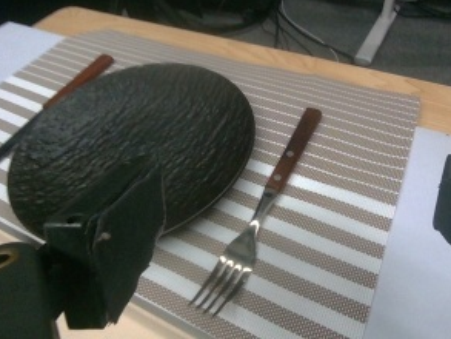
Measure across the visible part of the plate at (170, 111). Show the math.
Actual span ≈ 20.5 cm
Edge pixels: (16, 151), (252, 145)
Span in the image = √((252 − 16)² + (151 − 145)²) = 236 px
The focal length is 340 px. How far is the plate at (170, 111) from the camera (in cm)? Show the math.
Distance = focal length × actual span ÷ span in the image = 340 × 20.5 ÷ 236 = 29.5 cm
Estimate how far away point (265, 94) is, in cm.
35.2
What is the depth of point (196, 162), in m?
0.282
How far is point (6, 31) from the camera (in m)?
0.469
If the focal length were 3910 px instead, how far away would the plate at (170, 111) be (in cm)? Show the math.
Distance = focal length × actual span ÷ span in the image = 3910 × 20.5 ÷ 236 = 339.6 cm
